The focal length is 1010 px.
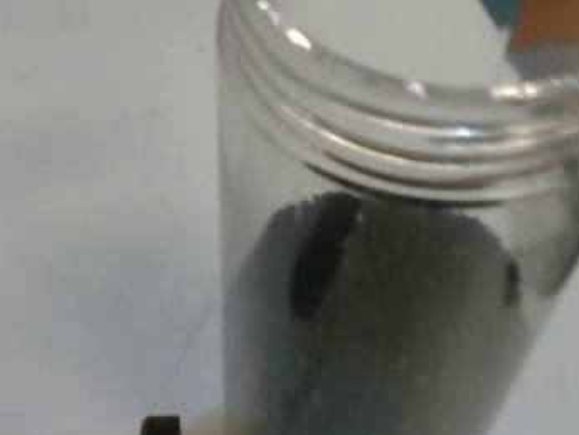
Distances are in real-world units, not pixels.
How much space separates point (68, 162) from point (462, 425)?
0.188 meters

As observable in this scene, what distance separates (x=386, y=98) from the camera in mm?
129

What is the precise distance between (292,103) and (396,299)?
0.130ft

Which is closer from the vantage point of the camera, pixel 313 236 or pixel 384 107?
pixel 384 107

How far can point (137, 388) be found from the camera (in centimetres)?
29.7

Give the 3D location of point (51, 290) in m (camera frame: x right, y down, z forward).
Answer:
(-0.075, 0.023, 0.315)

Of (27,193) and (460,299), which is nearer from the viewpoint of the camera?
(460,299)

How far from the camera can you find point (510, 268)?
0.516 ft

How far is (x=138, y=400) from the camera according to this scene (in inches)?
11.59

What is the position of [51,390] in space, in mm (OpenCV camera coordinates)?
(-70, 51, 295)

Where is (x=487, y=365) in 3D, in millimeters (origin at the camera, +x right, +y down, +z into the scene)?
(35, 27, 186)

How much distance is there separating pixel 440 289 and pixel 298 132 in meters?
0.036

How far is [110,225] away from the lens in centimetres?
33.2

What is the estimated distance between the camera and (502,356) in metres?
0.189

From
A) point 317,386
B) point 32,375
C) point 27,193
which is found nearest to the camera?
point 317,386

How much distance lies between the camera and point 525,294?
6.63 inches

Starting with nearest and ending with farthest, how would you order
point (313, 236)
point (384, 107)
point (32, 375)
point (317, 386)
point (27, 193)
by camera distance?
point (384, 107), point (313, 236), point (317, 386), point (32, 375), point (27, 193)

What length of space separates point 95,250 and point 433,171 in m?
0.208

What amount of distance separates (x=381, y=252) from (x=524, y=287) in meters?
0.028

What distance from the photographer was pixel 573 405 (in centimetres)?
30.1

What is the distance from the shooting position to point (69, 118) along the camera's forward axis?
359 mm

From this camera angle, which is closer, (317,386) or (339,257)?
(339,257)
